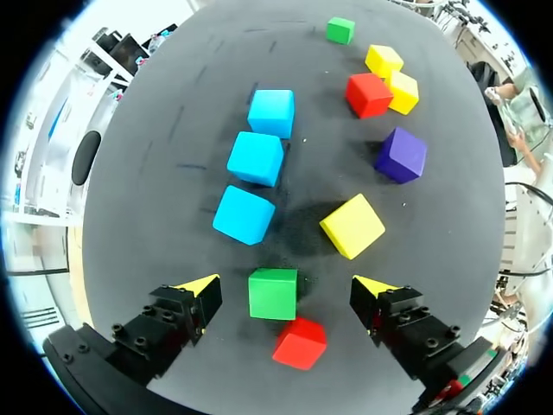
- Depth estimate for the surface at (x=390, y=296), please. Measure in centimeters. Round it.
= 7
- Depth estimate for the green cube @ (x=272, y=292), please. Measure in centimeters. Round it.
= 11
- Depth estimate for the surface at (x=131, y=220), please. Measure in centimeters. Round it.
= 16
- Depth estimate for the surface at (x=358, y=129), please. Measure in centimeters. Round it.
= 14
